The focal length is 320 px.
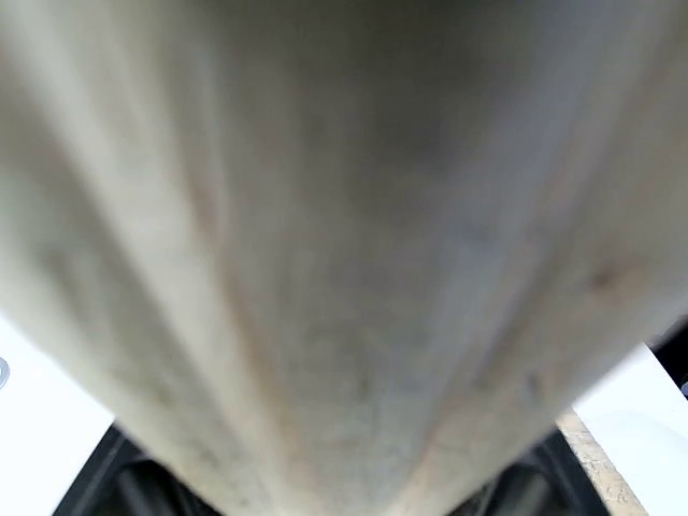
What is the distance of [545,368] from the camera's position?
0.065m

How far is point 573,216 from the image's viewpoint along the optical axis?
7.5 centimetres

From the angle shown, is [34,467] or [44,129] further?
[34,467]

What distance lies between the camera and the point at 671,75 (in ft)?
0.232

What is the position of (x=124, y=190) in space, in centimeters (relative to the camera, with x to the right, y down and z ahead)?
(-6.0, -2.5, 9.0)

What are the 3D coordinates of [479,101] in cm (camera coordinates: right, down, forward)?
(2.9, -3.9, 7.0)

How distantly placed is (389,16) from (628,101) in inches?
2.19

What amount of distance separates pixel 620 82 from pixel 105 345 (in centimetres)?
13.8

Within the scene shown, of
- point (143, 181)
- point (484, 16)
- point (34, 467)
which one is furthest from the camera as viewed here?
point (34, 467)

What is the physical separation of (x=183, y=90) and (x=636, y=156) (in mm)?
108

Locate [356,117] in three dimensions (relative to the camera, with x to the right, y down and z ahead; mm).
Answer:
(3, -36, 72)

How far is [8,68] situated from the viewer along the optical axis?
89 millimetres

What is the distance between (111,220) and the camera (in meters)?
0.091

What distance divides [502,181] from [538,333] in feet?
0.112

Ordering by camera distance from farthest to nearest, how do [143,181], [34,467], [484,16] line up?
[34,467]
[143,181]
[484,16]

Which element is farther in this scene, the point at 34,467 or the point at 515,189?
the point at 34,467

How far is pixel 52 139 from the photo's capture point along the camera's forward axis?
94mm

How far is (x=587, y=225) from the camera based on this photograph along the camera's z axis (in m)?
0.075

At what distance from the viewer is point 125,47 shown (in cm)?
8.2

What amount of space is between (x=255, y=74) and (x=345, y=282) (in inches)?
2.01

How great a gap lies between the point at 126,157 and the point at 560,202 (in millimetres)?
111

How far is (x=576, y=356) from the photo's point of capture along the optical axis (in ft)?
0.234
